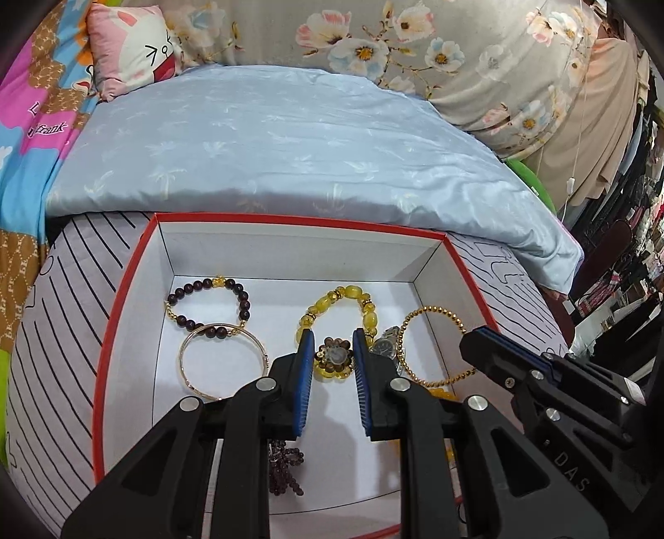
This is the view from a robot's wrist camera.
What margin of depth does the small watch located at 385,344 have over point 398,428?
11.5 cm.
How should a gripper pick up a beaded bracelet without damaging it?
Grip gently and avoid pulling
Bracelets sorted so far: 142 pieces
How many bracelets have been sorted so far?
142 pieces
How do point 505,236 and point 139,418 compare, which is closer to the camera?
Point 139,418.
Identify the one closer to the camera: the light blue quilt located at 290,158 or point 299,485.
Point 299,485.
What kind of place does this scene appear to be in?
A bedroom or similar living space
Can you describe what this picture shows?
A black two-fingered gripper reaches over a white box with red edges holding several bracelets, with bedding and a cat-faced pillow behind it.
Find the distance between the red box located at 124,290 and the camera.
10.4 cm.
